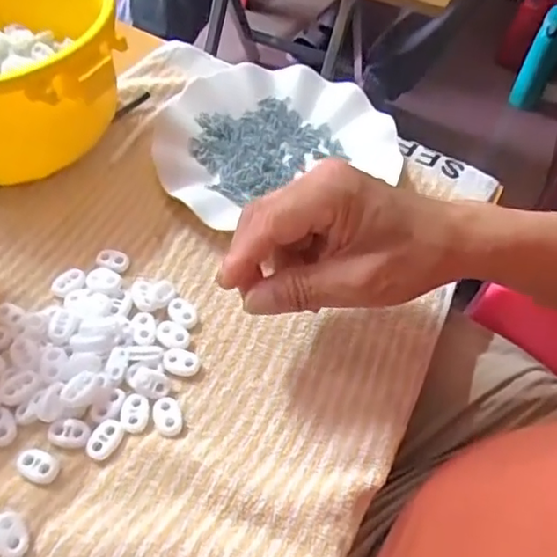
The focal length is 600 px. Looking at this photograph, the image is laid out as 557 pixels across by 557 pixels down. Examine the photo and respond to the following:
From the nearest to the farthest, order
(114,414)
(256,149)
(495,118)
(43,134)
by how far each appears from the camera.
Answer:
1. (114,414)
2. (43,134)
3. (256,149)
4. (495,118)

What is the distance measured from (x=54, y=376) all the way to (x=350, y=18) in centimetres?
128.0

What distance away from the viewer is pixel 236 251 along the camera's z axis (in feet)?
1.028

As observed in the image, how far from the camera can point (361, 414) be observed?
352 millimetres

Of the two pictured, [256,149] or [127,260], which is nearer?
[127,260]

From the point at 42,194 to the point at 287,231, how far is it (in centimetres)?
22.4

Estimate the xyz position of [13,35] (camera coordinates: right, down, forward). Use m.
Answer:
(-0.208, -0.190, 0.467)

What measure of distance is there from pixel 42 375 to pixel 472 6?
4.869ft

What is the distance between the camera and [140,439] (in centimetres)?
33.4

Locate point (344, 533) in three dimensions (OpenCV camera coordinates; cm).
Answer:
(3.4, 13.3, 31.4)

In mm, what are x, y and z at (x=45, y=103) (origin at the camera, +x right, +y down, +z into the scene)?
(-142, -106, 363)

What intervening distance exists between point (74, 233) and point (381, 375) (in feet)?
0.762

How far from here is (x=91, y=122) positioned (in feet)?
1.339

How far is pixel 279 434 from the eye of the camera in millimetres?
344

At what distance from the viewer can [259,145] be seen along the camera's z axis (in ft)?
1.522

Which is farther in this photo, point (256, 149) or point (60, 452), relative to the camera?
point (256, 149)

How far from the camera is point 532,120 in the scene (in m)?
1.460

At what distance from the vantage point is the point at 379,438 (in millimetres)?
344

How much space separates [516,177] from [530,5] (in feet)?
1.419

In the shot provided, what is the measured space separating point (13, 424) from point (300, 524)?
16.5 cm

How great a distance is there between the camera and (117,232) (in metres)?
0.426

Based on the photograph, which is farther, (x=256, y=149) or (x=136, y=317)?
(x=256, y=149)

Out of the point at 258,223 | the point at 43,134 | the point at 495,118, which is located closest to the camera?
the point at 258,223
